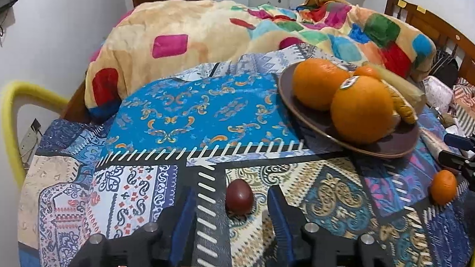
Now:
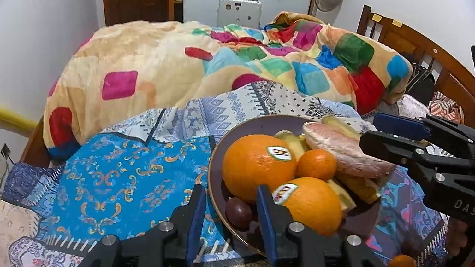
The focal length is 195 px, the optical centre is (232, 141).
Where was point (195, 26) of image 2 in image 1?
[232, 4]
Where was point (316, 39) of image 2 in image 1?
[347, 18]
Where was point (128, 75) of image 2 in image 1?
[178, 38]
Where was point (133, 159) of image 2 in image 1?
[203, 84]
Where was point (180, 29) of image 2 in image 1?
[218, 6]
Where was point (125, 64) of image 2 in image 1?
[174, 30]
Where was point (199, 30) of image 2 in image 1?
[237, 7]
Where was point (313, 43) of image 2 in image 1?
[344, 21]
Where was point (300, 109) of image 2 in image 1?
hidden
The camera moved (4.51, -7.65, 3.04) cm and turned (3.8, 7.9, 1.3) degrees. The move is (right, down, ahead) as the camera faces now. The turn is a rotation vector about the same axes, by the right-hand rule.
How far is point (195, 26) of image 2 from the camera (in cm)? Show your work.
Same point in image 1: (232, 4)
Lens distortion: too large to triangulate
Depth: about 71.8 cm
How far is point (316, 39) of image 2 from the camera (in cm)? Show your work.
Same point in image 1: (347, 18)
Lens distortion: too large to triangulate
Depth: about 67.2 cm
